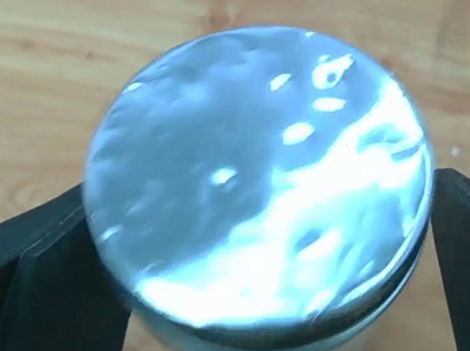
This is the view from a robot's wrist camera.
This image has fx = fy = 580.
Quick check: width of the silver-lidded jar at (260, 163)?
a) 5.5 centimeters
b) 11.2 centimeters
a)
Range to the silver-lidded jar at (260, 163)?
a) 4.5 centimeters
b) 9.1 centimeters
b)
